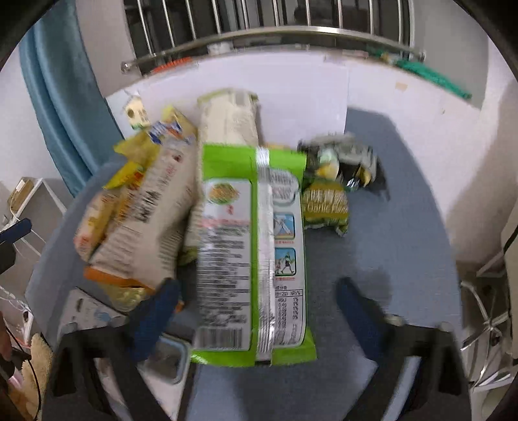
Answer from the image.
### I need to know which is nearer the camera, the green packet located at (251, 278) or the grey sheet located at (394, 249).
green packet

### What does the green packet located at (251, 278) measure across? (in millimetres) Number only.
63

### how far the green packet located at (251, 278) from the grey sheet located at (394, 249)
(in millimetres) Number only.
130

